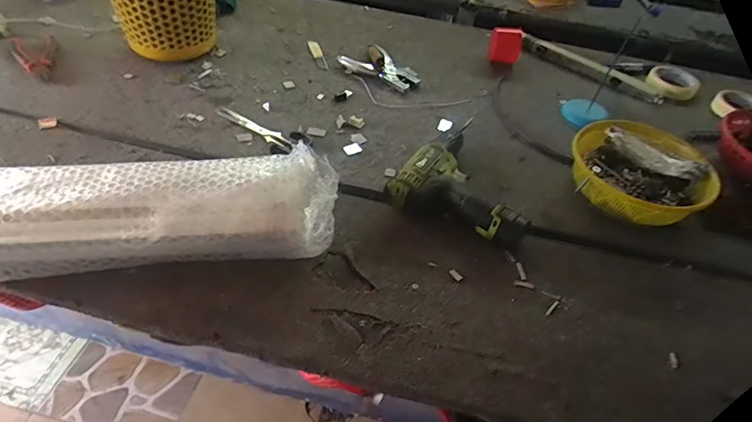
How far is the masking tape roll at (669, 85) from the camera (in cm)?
96.2
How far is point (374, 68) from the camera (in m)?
0.87
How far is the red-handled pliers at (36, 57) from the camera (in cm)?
80.4
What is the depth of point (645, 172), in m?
0.65
